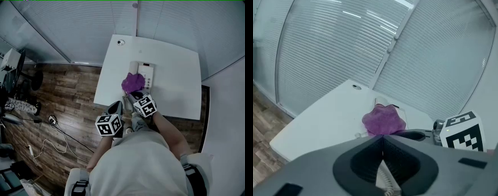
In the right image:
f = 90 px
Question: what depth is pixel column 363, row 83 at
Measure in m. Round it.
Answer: 0.69

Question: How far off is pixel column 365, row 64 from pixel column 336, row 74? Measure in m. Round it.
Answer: 0.26

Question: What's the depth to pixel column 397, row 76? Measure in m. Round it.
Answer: 0.67

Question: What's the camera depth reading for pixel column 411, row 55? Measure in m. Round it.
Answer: 0.59

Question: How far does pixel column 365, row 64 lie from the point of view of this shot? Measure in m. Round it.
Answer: 0.63

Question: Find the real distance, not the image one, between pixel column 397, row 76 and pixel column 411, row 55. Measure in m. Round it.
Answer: 0.20

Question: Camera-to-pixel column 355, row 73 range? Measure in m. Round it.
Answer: 0.66

